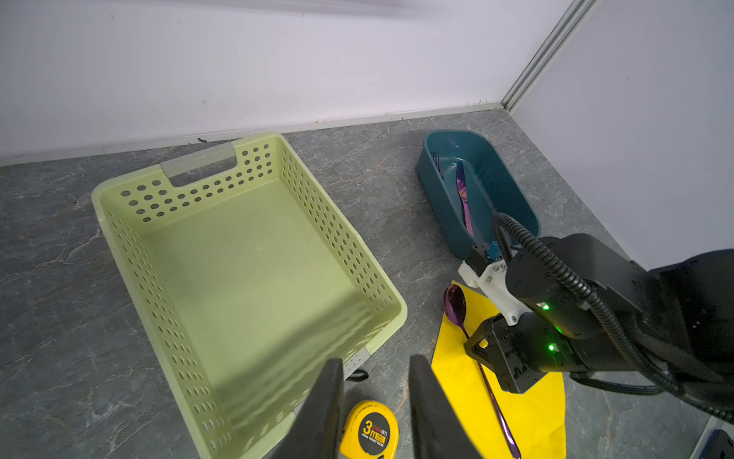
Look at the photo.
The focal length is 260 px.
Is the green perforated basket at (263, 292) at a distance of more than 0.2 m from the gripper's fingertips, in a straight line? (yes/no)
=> Yes.
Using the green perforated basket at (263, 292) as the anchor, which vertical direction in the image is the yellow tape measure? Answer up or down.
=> Down.
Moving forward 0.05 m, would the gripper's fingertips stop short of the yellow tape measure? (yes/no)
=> Yes.
